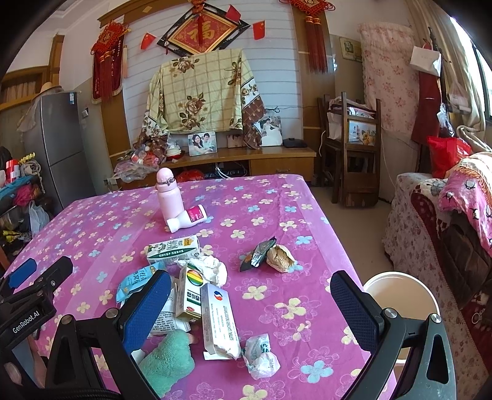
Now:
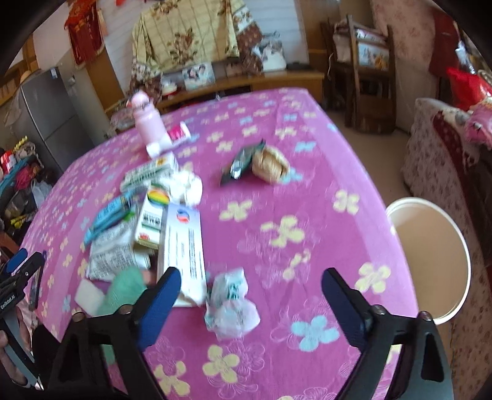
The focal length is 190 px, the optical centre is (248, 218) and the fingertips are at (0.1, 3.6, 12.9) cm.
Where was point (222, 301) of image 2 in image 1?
[258, 354]
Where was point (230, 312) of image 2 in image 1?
[265, 360]
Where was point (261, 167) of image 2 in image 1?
[274, 261]
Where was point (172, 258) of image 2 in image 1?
[216, 326]
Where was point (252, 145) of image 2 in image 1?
[266, 241]
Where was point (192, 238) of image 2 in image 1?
[227, 312]
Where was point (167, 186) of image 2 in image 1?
[200, 269]
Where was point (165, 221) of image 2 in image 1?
[206, 298]
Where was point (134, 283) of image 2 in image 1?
[186, 345]
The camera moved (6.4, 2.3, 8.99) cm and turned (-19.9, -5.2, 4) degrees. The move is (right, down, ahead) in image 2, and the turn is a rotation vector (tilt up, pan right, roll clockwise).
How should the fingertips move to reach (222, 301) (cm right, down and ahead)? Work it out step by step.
In image 1: (258, 354)
Lens distortion: too large to triangulate
Depth by eye ≈ 14.8 cm
Right of the camera ≈ -2.1 cm
Down from the camera ≈ 7.0 cm
From the fingertips = (right, down, depth) - fingertips = (-2.1, 7.0, 14.8) - (0.1, 3.6, 12.9) = (-2.2, 3.4, 1.9) cm
Between the fingers? no
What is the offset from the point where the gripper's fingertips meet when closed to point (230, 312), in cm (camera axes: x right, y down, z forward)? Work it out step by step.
In image 1: (265, 360)
Lens distortion: too large to triangulate
Depth by eye ≈ 13.9 cm
Right of the camera ≈ -1.4 cm
Down from the camera ≈ 7.5 cm
From the fingertips = (right, down, depth) - fingertips = (-1.4, 7.5, 13.9) - (0.1, 3.6, 12.9) = (-1.5, 3.9, 1.0) cm
Between the fingers? no
